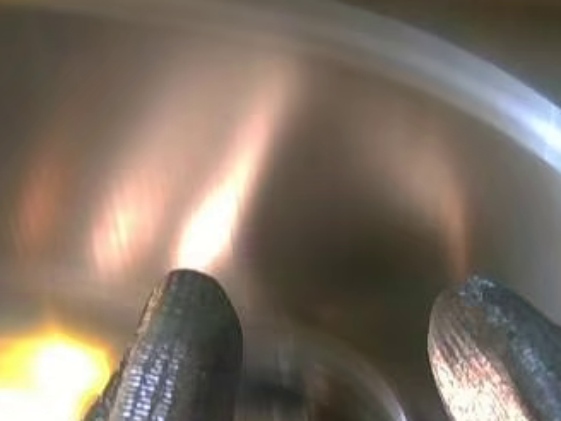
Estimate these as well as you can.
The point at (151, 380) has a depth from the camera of 2.7 inches.
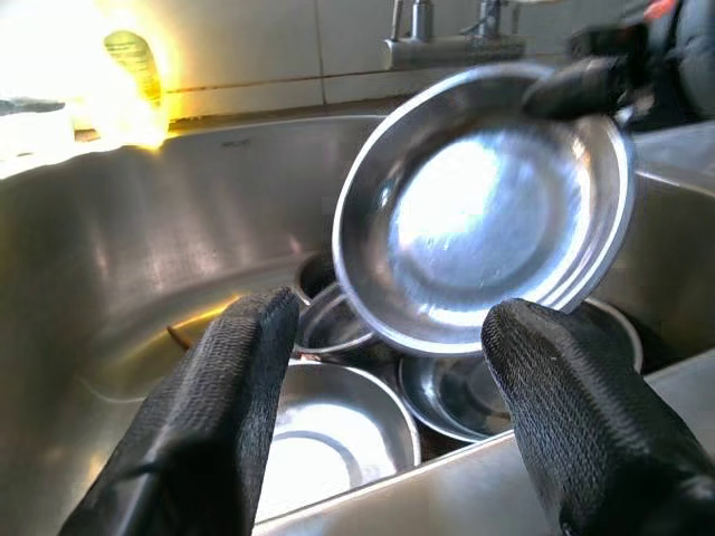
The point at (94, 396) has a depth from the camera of 15.4 inches.
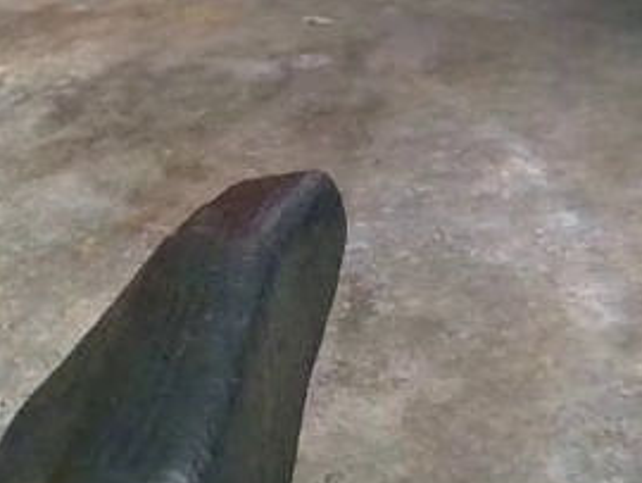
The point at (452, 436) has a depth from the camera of 5.4 inches.
